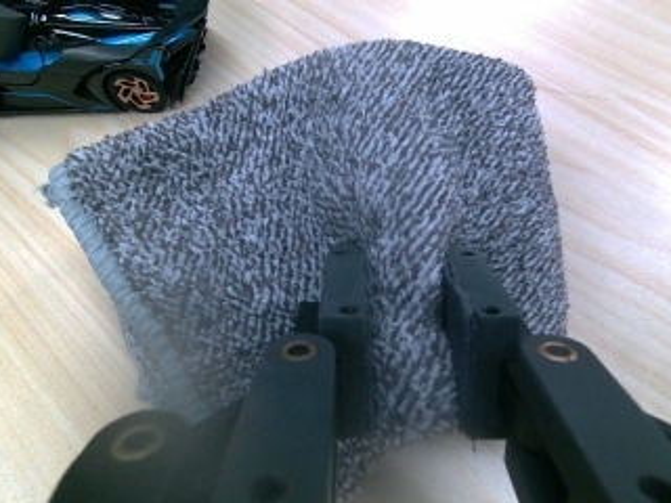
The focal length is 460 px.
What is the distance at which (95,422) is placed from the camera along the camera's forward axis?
0.139m

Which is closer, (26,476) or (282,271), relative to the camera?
(282,271)

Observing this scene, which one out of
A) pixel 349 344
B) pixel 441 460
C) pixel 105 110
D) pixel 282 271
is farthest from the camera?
pixel 105 110

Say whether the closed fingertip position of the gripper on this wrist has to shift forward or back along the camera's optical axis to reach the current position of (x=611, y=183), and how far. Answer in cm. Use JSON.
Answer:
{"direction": "forward", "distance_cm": 5.8}

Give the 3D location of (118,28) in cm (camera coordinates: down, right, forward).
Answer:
(-8.7, -8.4, 18.1)

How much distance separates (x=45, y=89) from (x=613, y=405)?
0.715 feet

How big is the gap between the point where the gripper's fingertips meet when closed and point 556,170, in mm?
102

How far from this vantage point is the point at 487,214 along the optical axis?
0.108 meters

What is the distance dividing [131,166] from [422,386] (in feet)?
0.270

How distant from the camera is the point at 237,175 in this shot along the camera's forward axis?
0.112 metres

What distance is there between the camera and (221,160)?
114 millimetres

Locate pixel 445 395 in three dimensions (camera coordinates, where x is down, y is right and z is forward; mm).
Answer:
(26, 20, 80)

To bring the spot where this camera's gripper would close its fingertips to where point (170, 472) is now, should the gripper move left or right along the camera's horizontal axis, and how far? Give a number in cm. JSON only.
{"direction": "left", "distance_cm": 3.4}

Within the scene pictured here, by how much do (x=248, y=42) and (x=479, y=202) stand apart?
15.7cm

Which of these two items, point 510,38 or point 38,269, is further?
point 510,38

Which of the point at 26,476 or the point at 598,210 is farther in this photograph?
the point at 598,210

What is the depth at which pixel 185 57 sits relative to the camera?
0.192m

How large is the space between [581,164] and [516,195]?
0.086 meters

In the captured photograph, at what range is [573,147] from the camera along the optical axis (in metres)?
0.178

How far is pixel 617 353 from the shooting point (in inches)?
5.51

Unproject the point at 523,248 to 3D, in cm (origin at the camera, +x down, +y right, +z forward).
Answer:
(-0.1, 4.5, 10.7)

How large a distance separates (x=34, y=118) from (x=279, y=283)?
0.550 ft

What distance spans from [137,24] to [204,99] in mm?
37

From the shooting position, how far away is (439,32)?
213 mm

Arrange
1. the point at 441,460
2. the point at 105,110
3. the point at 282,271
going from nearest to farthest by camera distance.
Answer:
the point at 282,271
the point at 441,460
the point at 105,110

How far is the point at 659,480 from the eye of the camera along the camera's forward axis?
4.4cm

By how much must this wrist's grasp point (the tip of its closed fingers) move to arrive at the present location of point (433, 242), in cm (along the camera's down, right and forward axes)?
(-0.8, 0.5, -2.1)
